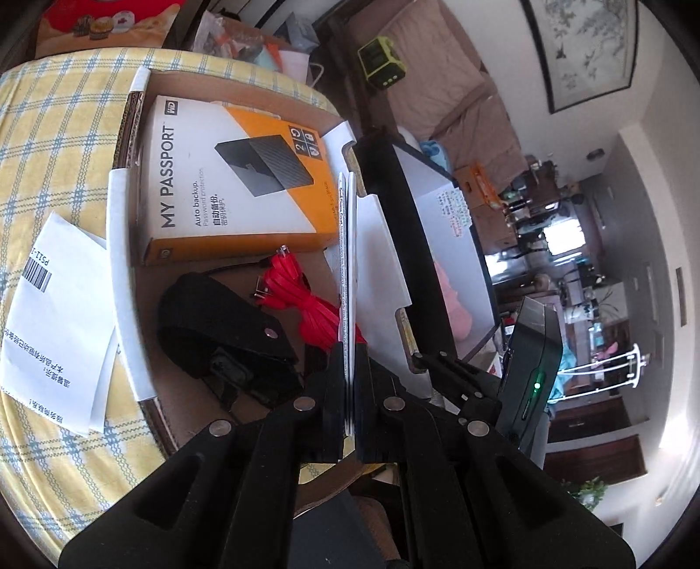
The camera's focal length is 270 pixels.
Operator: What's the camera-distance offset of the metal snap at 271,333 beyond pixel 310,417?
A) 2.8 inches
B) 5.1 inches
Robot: A
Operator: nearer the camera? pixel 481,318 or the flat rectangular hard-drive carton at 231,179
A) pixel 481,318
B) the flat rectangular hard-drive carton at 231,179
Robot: B
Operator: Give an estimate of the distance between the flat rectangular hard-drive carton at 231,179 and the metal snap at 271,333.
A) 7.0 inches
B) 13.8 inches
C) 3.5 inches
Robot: C
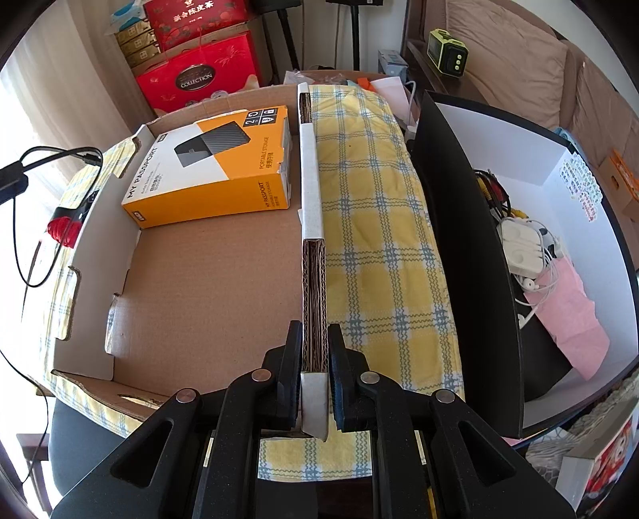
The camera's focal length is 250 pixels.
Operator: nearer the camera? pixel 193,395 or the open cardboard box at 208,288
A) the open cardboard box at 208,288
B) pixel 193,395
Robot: B
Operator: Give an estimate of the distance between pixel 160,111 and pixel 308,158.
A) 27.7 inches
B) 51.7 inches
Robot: A
